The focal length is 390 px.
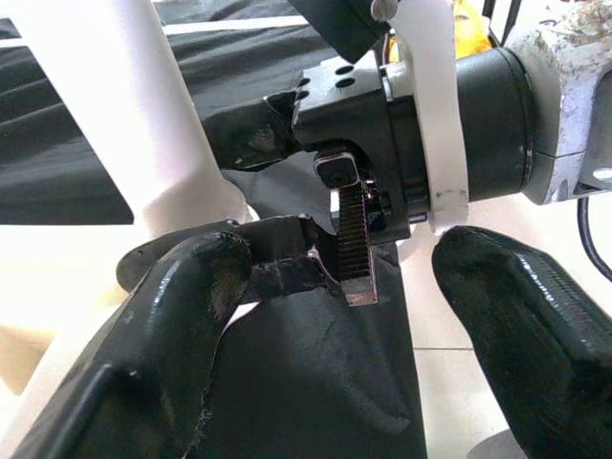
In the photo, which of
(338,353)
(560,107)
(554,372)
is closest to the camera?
(554,372)

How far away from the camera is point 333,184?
12.0 cm

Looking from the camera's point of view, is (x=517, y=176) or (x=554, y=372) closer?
(x=554, y=372)

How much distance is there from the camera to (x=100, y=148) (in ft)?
0.399

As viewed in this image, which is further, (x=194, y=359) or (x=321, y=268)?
(x=321, y=268)

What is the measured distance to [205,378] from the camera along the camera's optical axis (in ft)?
0.238

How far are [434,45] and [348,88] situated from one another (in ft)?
0.106

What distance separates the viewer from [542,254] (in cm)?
7.2

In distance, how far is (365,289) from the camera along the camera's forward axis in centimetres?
10.9

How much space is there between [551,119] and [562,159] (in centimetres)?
1.3

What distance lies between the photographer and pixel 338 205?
11.9 centimetres

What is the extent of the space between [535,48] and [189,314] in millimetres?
104

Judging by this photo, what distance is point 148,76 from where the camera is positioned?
0.370 ft

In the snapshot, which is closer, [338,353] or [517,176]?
[517,176]

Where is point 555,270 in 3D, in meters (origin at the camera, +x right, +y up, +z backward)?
(0.043, -0.007, -0.068)

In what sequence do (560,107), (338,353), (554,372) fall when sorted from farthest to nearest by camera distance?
(338,353) → (560,107) → (554,372)

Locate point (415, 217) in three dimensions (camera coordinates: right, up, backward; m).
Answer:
(0.035, 0.004, -0.129)

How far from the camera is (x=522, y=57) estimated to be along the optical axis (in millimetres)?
104

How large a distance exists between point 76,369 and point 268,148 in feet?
0.352

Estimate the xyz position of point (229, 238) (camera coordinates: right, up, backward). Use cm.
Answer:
(-2.1, -0.3, -9.9)

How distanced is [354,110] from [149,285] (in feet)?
0.238

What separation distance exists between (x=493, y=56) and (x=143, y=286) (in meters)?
0.110

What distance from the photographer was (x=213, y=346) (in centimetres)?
7.8
